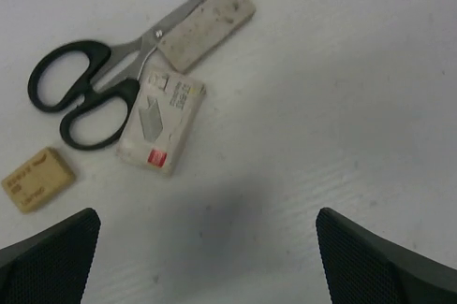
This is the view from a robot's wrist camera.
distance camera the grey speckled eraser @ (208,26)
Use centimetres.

Maybe 19.5 cm.

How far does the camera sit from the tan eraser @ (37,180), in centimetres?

Approximately 19.2 cm.

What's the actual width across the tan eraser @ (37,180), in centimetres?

Roughly 2.4 cm.

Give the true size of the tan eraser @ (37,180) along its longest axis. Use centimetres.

Looks like 3.4 cm.

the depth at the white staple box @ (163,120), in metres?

The white staple box @ (163,120) sits about 0.190 m away.

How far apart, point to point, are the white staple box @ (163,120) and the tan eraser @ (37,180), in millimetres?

Roughly 74 mm.

